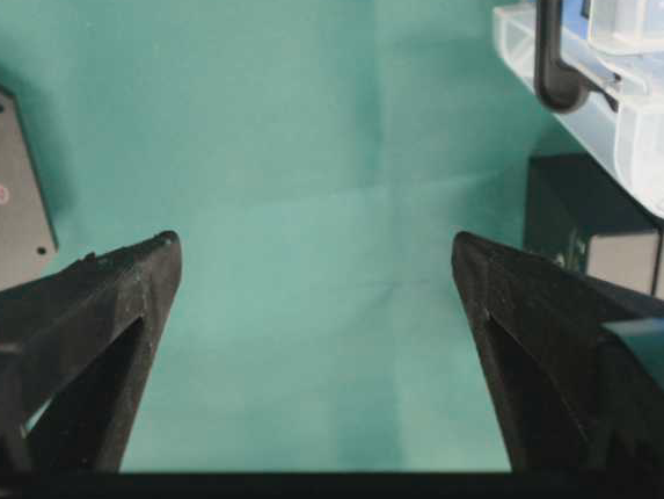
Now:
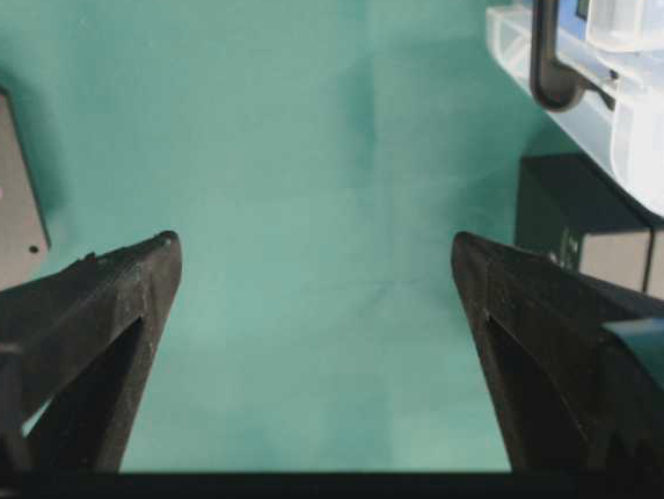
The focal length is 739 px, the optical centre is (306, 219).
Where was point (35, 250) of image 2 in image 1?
[42, 251]
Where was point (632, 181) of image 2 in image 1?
[635, 183]
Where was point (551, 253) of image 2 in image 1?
[559, 254]
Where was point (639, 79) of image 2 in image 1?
[641, 81]
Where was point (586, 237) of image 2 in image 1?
[594, 238]
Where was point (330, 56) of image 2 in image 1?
[336, 56]
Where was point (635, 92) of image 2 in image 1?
[638, 94]
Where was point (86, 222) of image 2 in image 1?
[93, 222]
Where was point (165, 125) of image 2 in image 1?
[171, 126]
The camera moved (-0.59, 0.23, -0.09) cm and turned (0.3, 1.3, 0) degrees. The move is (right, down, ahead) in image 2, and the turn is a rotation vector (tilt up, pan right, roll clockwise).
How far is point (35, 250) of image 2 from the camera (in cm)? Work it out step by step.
In image 1: (42, 251)
Lens distortion: small
Corrected for the turn = (42, 251) rotated by (-0.3, -1.3, 0) degrees = (23, 255)
Parallax in x = 23 − 35 = -12 px
Pixels from centre = 23 − 306 = -283 px
Depth = (focal length × move right − pixels from centre × move ahead) ÷ parallax = (739 × (-0.59) − (-283) × (-0.09)) ÷ (-12) = (-436.01 − 25.47) ÷ (-12) = -461.48 ÷ (-12) = 38.5 cm
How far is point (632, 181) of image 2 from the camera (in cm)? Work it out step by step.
In image 1: (635, 183)
Lens distortion: small
Corrected for the turn = (635, 183) rotated by (-0.3, -1.3, 0) degrees = (615, 187)
Parallax in x = 615 − 632 = -17 px
Pixels from centre = 615 − 306 = 309 px
Depth = (focal length × move right − pixels from centre × move ahead) ÷ parallax = (739 × (-0.59) − 309 × (-0.09)) ÷ (-17) = (-436.01 − (-27.81)) ÷ (-17) = -408.2 ÷ (-17) = 24.0 cm
